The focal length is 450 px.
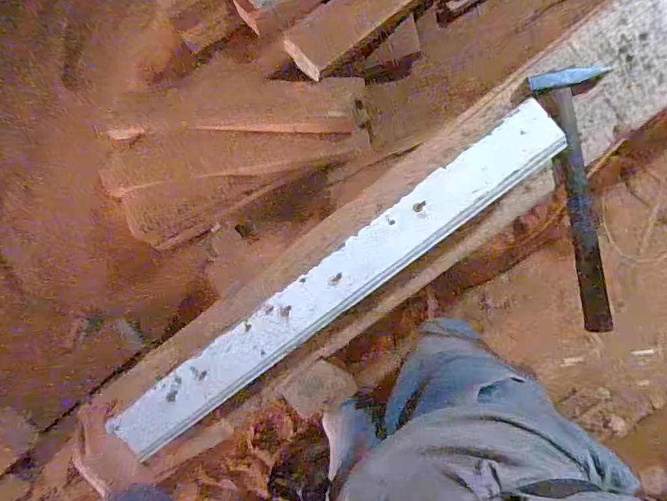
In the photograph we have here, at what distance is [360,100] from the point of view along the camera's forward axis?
39.47 inches

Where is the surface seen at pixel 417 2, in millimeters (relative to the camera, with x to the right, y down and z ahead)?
(193, -574, 1048)

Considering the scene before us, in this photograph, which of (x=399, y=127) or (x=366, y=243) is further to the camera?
(x=399, y=127)

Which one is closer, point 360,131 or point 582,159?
point 582,159

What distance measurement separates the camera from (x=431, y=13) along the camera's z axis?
1.068 meters

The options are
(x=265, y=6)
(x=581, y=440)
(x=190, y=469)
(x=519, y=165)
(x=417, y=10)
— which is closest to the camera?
(x=581, y=440)

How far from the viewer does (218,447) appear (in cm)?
55.0

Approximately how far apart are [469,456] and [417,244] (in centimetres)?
19.7

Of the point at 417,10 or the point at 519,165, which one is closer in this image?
the point at 519,165

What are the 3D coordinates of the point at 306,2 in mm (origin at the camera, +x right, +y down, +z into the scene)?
(-61, -555, 999)

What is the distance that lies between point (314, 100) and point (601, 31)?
21.96 inches

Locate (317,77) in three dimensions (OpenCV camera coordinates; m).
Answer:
(-0.035, -0.363, 0.937)

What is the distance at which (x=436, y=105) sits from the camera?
3.669 feet

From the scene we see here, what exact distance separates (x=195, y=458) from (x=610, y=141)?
24.27 inches

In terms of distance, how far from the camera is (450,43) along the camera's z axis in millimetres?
1104

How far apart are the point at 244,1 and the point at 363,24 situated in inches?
11.13

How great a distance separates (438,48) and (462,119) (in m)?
0.624

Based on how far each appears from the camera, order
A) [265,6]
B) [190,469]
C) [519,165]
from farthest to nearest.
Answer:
[265,6] → [190,469] → [519,165]

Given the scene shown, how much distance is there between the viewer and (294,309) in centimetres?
45.9

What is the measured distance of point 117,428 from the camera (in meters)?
0.472

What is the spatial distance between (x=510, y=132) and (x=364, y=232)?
0.564ft

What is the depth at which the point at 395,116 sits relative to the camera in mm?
1063

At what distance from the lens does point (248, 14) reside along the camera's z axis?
0.953 meters
